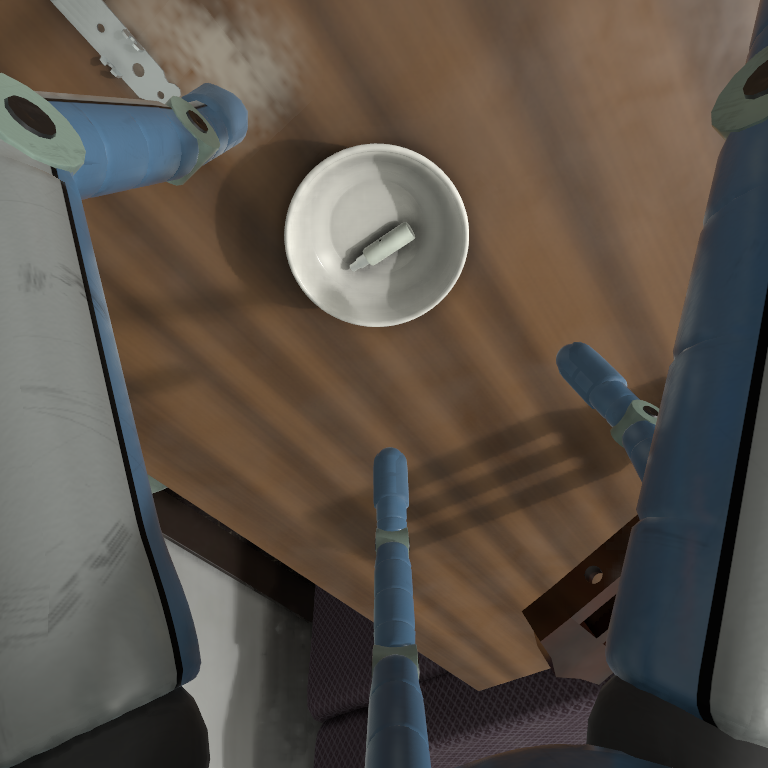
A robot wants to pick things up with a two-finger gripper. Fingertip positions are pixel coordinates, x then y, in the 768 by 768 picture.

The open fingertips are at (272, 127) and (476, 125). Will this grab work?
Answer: No

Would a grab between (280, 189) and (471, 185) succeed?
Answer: Yes

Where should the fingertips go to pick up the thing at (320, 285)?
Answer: [[287, 176], [474, 208]]

